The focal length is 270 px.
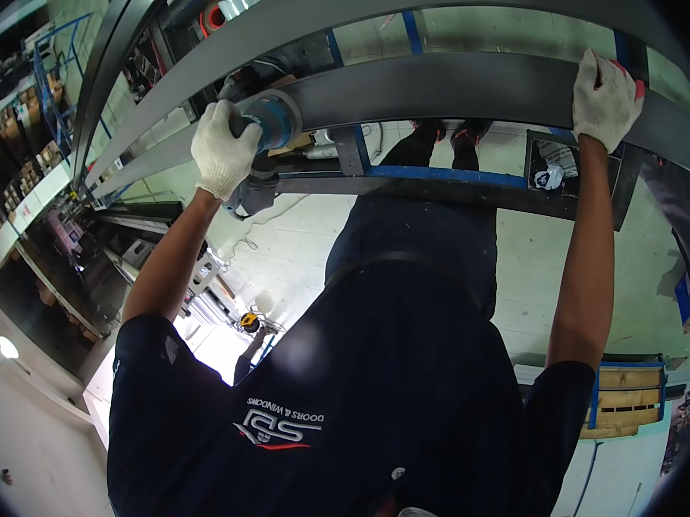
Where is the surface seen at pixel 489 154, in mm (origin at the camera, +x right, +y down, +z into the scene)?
(688, -482, 1046)

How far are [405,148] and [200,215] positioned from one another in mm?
589

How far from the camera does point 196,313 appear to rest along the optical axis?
14.006 feet

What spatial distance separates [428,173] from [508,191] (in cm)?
16.6

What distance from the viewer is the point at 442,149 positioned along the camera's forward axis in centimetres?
105.1

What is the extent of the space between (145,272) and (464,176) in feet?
1.82

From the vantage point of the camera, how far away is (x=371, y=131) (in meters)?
1.19

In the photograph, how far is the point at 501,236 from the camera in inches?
51.11

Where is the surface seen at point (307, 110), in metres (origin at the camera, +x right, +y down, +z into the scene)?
(-0.064, -0.264, 0.416)

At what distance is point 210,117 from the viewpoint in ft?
1.02

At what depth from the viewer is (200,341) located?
4662 mm

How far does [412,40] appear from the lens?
0.66 meters

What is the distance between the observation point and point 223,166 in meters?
0.34

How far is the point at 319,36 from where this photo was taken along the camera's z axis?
341 mm

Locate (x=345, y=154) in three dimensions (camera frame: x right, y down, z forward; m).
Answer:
(0.003, -0.215, 0.521)
